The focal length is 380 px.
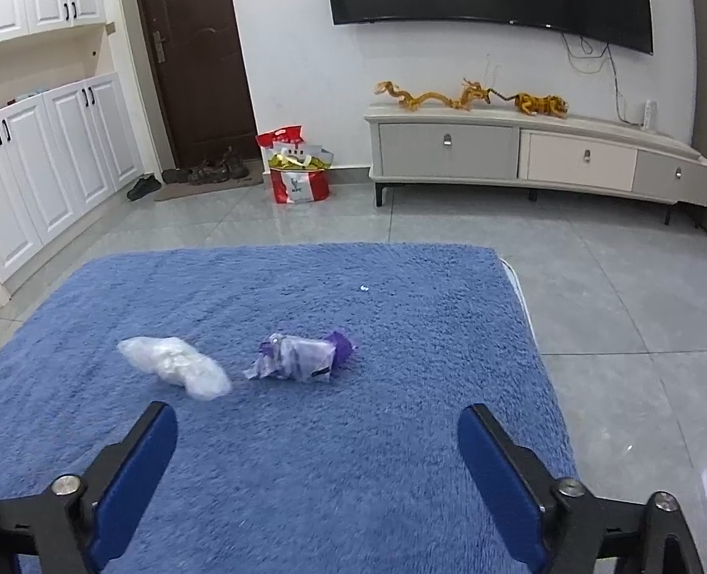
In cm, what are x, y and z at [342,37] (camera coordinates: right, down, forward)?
(-2.0, -113.8, 146.3)

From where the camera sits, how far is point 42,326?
34.9 cm

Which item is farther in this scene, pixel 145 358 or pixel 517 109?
pixel 517 109

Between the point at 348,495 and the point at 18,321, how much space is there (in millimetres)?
1788

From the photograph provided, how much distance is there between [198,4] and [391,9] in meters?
1.487

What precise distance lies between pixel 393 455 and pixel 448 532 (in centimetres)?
6.0

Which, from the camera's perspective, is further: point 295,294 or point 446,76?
point 446,76

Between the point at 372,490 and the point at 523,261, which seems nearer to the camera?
the point at 372,490

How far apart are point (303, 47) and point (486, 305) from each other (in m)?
1.685

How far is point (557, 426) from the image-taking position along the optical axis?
0.209m

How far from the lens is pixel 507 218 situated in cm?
148.9

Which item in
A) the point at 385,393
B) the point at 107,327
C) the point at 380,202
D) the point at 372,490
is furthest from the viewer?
the point at 380,202

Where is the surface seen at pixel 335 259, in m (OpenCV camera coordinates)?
(-0.019, -0.028, 0.393)

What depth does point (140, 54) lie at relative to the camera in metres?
1.983

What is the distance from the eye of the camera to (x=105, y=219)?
202.6 cm

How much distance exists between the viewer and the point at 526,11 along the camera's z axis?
3.985 ft

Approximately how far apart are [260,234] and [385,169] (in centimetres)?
59.3

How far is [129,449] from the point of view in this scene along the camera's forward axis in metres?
0.075

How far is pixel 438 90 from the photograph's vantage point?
1.545m

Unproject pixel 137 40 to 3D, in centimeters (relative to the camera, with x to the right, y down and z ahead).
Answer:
(-144.0, -175.7, 191.5)

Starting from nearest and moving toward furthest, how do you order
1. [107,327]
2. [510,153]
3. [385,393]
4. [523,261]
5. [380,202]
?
1. [385,393]
2. [107,327]
3. [523,261]
4. [510,153]
5. [380,202]

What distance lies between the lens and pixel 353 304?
0.332m

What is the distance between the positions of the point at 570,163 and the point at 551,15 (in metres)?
0.701
